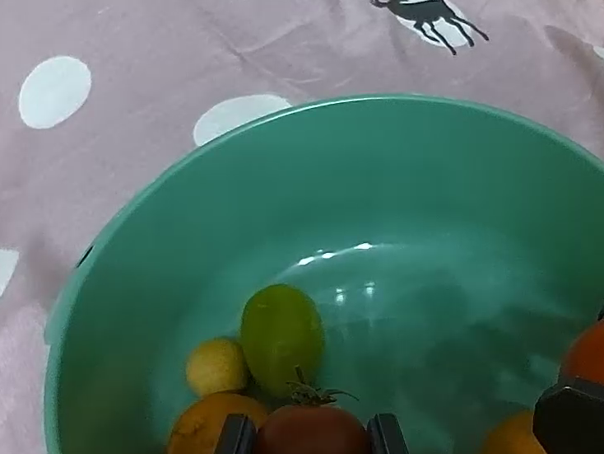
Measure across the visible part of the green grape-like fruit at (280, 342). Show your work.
Physical size ~ 3.3 cm
Edge pixels: (245, 358), (322, 325)
Size in the image = sqrt((322 - 245)**2 + (358 - 325)**2) = 84 px
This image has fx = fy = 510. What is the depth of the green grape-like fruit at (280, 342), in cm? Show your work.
Depth = focal length * physical size / size in the image = 510 * 3.3 / 84 = 20.0 cm
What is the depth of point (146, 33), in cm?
36.7
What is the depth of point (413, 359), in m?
0.210
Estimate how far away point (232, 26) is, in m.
0.369
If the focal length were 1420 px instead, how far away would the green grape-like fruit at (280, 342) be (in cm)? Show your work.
Depth = focal length * physical size / size in the image = 1420 * 3.3 / 84 = 55.8 cm
